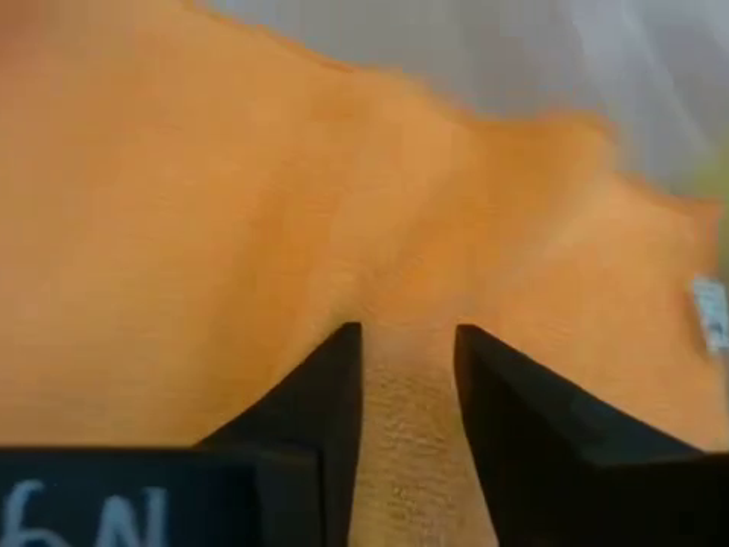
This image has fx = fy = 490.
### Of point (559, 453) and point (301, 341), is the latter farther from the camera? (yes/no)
Yes

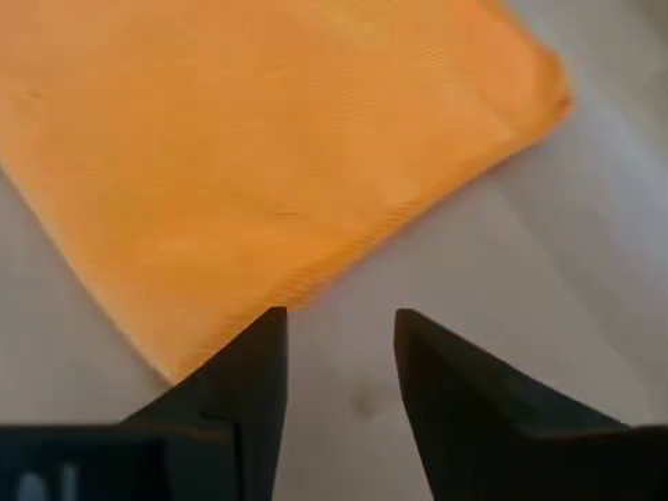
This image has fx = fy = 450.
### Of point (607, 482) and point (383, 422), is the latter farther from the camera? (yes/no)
Yes

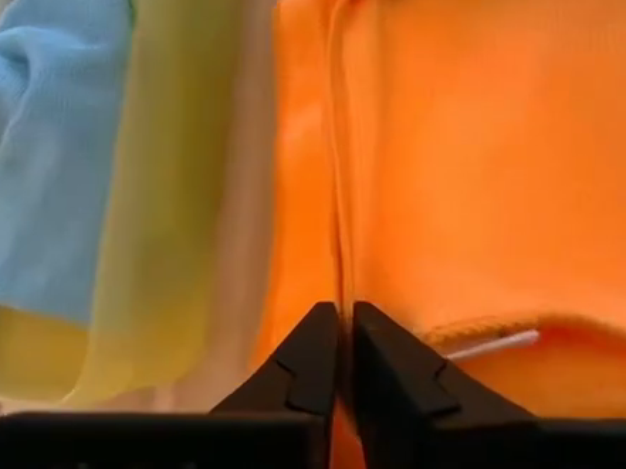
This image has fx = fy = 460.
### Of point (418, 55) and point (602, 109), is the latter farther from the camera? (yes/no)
No

